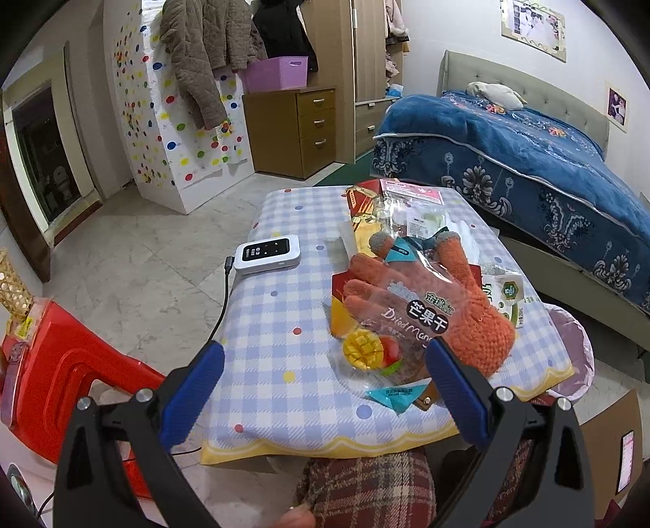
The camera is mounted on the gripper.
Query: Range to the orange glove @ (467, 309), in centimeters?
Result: 21.3 centimeters
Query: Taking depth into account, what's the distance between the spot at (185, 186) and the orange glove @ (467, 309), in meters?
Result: 1.511 meters
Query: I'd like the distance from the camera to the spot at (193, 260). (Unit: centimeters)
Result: 104.4 centimeters
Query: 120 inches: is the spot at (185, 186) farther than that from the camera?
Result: no
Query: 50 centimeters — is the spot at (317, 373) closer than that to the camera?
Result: yes
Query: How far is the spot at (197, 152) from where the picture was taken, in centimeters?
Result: 120.4 centimeters
